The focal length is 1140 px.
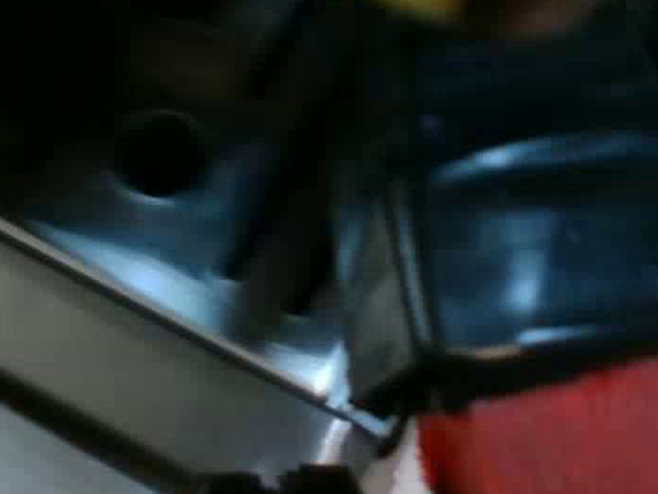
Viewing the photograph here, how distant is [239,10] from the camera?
0.243m

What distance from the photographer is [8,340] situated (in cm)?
22.0

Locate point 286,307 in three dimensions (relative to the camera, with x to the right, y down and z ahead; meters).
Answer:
(-0.008, 0.012, 0.224)

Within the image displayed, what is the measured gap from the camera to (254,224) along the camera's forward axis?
0.229m

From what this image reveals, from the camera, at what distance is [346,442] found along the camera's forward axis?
22.1 cm

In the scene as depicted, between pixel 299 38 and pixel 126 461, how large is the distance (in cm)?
9.5

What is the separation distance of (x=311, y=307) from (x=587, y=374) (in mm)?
125

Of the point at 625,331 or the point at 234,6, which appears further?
the point at 234,6

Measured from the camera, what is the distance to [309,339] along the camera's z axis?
0.731 ft

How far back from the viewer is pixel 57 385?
0.219m

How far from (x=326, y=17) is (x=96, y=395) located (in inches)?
3.65

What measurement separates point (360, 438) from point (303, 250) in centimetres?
3.9

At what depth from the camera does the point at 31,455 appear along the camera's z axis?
215 mm

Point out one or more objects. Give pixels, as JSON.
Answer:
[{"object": "handle", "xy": [564, 252]}]

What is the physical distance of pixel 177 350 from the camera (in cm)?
22.1

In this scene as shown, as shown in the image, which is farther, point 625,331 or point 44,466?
point 44,466

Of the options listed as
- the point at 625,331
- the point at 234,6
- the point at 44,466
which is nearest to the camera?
the point at 625,331

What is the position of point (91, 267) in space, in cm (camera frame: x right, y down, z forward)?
(-4.7, 0.4, 22.2)
